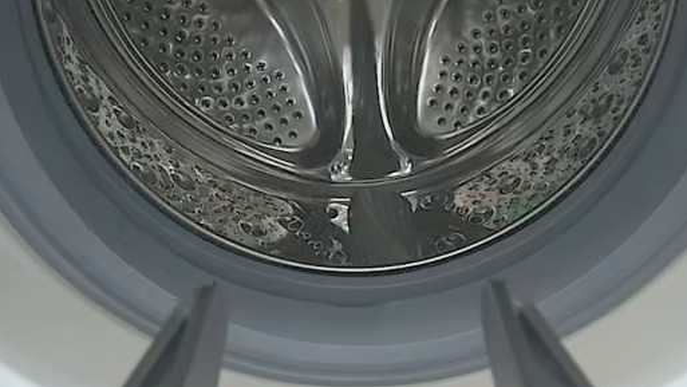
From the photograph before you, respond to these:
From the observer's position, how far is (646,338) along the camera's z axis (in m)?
0.315

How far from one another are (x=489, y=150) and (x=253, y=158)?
234 millimetres

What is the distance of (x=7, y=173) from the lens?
0.890ft

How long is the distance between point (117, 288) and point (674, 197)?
25.8 cm

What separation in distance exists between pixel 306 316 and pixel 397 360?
0.053 m

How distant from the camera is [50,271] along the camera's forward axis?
0.300 metres

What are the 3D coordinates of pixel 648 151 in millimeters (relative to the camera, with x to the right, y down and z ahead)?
(138, -19, 295)

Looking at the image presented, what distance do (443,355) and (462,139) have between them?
34.8 centimetres

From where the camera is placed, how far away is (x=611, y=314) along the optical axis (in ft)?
1.025

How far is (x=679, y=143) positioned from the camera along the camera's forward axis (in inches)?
11.09

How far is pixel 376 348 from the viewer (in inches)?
13.21

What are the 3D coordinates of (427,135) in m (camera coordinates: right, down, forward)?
(0.083, -0.056, 0.648)

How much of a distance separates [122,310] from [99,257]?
31 millimetres

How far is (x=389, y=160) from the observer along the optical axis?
2.178 feet

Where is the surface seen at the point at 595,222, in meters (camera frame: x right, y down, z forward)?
(0.122, 0.014, 0.315)

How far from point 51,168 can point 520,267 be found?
0.744ft

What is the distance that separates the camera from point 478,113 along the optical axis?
2.085 ft

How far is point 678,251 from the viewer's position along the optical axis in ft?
0.979
